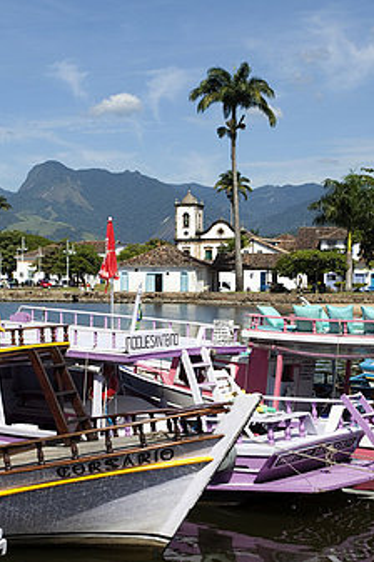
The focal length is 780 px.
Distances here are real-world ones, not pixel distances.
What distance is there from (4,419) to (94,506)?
147 inches

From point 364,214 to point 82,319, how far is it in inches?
1079

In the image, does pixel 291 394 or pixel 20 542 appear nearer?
pixel 20 542

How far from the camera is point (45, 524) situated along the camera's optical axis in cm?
1254

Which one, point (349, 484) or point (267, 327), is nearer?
point (349, 484)

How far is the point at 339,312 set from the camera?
19.7 m

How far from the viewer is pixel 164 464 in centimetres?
1237

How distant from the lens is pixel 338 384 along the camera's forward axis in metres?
20.6

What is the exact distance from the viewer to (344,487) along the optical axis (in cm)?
1582

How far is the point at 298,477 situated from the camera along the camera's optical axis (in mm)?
15530

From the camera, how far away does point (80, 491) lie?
1229cm

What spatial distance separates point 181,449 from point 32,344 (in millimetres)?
3637

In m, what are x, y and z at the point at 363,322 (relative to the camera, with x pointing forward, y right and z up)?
(18.50, 4.07, -0.98)

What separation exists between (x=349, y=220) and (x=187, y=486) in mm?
61372

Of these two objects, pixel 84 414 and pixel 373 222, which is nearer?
pixel 84 414

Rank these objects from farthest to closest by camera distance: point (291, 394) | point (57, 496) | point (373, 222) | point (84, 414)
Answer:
point (373, 222)
point (291, 394)
point (84, 414)
point (57, 496)

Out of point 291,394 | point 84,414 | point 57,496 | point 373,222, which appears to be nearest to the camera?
point 57,496

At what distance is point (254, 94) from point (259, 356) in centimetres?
5781

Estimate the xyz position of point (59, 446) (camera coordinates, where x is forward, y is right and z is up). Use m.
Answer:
(13.67, -2.25, -2.92)

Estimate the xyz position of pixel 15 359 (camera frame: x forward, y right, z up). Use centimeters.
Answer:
(1386, -307, -141)

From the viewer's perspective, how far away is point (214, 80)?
74501 millimetres

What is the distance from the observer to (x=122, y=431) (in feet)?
50.3

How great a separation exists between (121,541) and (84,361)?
193 inches
